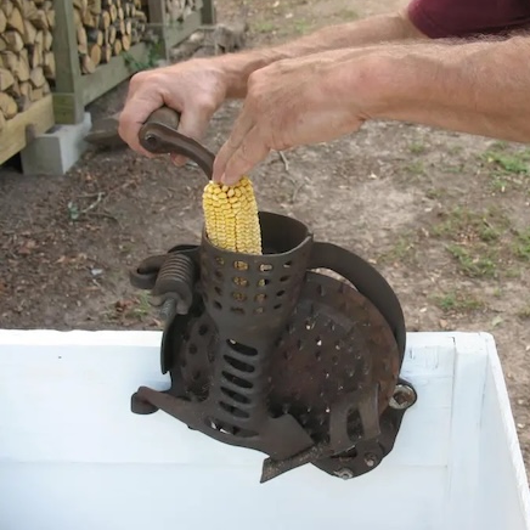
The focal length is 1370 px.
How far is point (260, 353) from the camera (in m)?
1.23
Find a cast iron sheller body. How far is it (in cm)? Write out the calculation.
Pixel: (281, 350)
Opposite edges: (145, 260), (398, 426)
Size in pixels = √((398 - 145)² + (426 - 260)²) = 303 px
Actual size ≈ 27.6 cm
Distance = focal length × actual size / size in pixels = 1370 × 27.6 / 303 = 124.8 cm
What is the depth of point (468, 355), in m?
1.34
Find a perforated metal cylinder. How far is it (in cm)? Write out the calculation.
Pixel: (255, 280)
Opposite edges: (220, 334), (300, 223)
Size in pixels = √((300 - 220)² + (334 - 223)²) = 137 px
Actual size ≈ 12.0 cm
Distance = focal length × actual size / size in pixels = 1370 × 12.0 / 137 = 120.0 cm
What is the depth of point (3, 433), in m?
1.38
